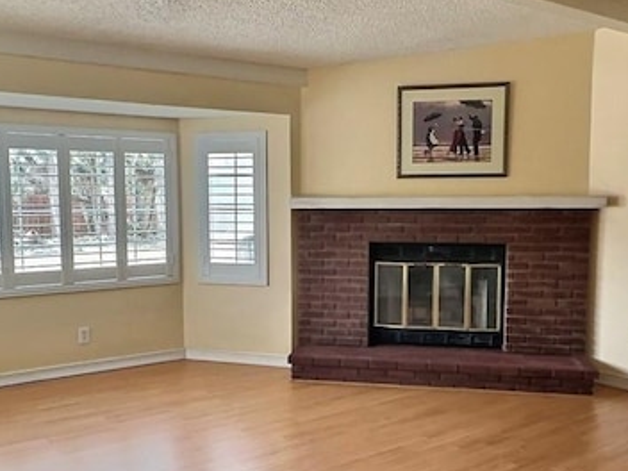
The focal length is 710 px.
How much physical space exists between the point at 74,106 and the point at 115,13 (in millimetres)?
1182

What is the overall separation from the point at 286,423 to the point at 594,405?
2027mm

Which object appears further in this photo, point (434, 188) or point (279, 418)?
point (434, 188)

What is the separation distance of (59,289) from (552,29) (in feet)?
13.3

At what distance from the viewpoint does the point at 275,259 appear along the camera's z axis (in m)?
5.76

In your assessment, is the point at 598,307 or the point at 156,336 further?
the point at 156,336

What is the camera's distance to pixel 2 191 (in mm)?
5265

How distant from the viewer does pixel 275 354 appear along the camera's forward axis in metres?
5.77

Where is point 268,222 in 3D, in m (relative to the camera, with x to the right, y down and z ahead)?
(-0.36, -0.10, 5.77)

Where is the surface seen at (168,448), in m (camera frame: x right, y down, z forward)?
(-0.80, 1.18, 3.85)

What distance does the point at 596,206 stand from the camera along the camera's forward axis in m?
4.90

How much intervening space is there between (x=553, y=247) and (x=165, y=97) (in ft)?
9.88

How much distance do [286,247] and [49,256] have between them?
1.80 metres

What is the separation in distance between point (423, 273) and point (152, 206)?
229 centimetres

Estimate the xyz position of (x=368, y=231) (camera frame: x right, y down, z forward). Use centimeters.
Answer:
(43, -3, 552)

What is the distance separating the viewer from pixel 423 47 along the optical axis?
518 cm

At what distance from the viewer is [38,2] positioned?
4038mm

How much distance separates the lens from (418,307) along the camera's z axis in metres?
5.54

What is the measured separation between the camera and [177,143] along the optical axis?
6.04 meters

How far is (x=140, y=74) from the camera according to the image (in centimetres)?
515

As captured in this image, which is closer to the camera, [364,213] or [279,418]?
[279,418]
